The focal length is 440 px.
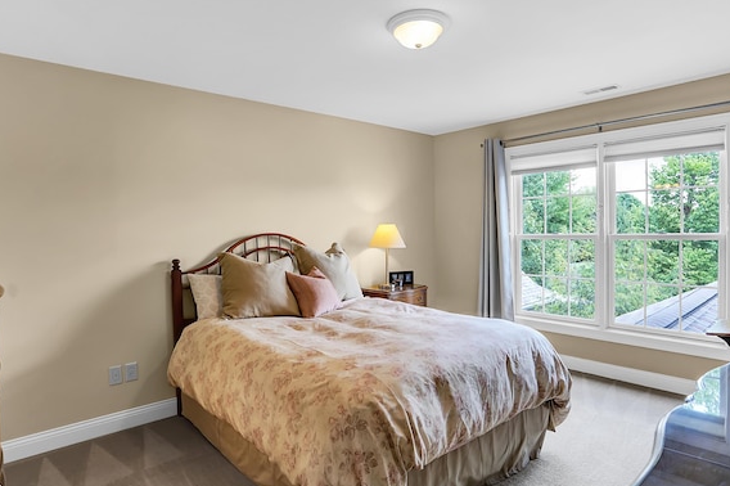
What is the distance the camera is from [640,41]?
255 cm

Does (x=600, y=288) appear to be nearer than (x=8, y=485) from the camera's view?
No

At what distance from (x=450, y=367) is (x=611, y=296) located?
8.42ft

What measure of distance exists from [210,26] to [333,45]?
2.25 feet

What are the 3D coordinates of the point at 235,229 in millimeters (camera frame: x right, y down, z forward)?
(-1052, -111, 3602)

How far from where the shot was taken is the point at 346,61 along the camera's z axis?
2.83 m

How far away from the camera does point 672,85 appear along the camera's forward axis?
334 cm

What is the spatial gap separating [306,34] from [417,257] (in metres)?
3.08

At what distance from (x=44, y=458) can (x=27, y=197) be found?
1.57 metres

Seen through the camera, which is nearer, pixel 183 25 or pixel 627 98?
pixel 183 25

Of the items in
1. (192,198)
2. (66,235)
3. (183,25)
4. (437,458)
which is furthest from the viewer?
(192,198)

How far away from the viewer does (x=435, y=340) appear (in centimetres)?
232

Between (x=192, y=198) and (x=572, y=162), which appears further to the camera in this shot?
(x=572, y=162)

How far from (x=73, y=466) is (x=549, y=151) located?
4348 millimetres

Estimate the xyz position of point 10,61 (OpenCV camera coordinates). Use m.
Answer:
(-2.12, -1.09, 2.66)

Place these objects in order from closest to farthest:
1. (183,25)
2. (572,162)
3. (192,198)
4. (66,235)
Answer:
(183,25)
(66,235)
(192,198)
(572,162)

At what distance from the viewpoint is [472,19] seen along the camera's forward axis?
226 centimetres

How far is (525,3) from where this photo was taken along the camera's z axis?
6.87 feet

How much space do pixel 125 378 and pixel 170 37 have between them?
2.24 meters

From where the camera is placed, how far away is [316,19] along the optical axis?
2267 millimetres

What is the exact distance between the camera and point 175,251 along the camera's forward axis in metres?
3.29

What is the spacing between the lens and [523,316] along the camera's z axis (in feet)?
14.6

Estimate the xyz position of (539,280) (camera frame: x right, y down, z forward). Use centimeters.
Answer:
(177, 38, 441)
